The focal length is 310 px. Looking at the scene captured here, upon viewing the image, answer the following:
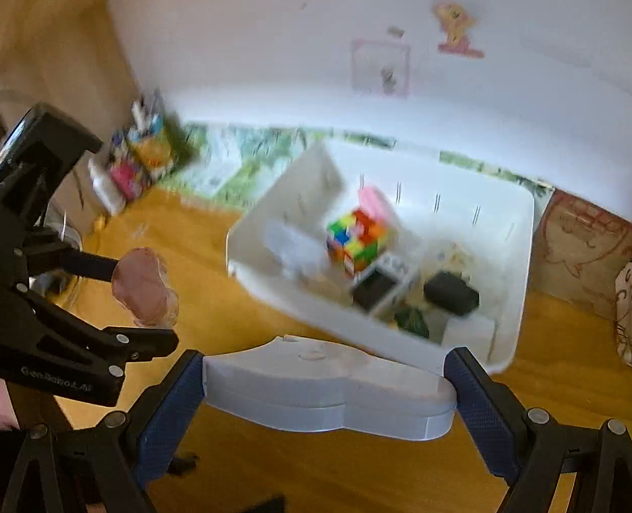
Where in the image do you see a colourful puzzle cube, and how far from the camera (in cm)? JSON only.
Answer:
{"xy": [356, 239], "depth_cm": 34.9}

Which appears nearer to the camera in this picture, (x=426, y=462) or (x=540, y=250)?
(x=426, y=462)

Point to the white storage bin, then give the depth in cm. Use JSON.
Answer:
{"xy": [521, 272], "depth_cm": 26.4}

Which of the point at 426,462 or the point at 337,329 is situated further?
the point at 337,329

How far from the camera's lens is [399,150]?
392mm

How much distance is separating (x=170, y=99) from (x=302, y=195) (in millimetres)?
378

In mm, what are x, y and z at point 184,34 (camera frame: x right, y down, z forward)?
(-224, -373, 393)

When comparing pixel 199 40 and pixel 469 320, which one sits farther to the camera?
pixel 199 40

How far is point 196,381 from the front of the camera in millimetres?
98

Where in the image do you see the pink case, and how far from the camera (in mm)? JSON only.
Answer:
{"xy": [143, 287], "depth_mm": 160}

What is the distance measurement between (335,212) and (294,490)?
1.205 feet

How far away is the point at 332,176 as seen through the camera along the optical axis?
47.9 cm

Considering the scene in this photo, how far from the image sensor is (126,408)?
1.020 ft

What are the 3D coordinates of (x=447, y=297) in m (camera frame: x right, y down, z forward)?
(0.131, 0.040, 0.291)

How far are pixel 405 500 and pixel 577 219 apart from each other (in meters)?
0.392

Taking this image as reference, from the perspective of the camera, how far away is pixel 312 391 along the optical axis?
0.304 ft

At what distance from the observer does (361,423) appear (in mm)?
90

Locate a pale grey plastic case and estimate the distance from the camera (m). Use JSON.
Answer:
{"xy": [328, 393], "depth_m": 0.093}

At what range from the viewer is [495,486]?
203 millimetres

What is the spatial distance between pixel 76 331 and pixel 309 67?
39.5 centimetres

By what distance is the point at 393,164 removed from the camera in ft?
1.340
